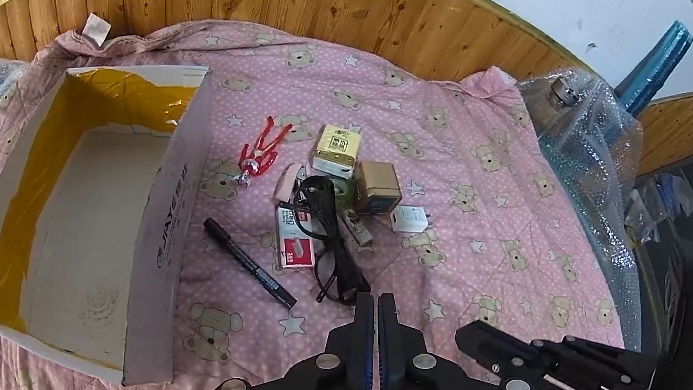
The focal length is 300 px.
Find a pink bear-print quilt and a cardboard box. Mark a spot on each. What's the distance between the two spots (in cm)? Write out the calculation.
Pink bear-print quilt: at (503, 254), depth ≈ 44.2 cm
Cardboard box: at (377, 192), depth ≈ 35.6 cm
Difference in the image plane ≈ 21.6 cm
Depth difference = 44.2 − 35.6 = 8.6 cm
Total distance = √(difference in the image plane² + depth difference²) = √(21.6² + 8.6²) = 23.2 cm
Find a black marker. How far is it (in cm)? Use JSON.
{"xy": [216, 232], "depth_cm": 29.8}
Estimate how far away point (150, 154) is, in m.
0.310
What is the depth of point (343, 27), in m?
0.464
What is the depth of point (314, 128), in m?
0.426
